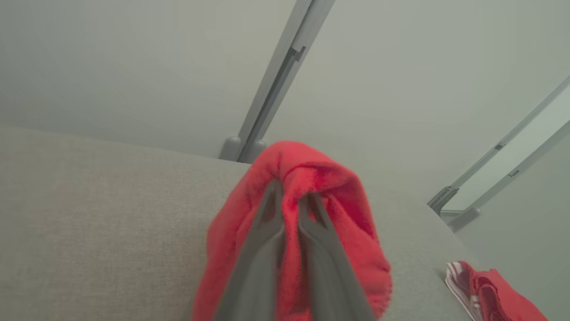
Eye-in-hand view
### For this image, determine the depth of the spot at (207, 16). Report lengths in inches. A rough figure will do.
Roughly 19 inches from the viewpoint.

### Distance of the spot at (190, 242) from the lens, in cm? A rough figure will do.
27 centimetres.

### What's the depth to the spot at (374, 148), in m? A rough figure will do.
0.89 metres, roughly.

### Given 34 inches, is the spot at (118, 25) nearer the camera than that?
Yes

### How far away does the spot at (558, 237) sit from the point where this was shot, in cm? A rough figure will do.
83 centimetres or so.

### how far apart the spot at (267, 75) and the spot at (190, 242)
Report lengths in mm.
444 millimetres or so.

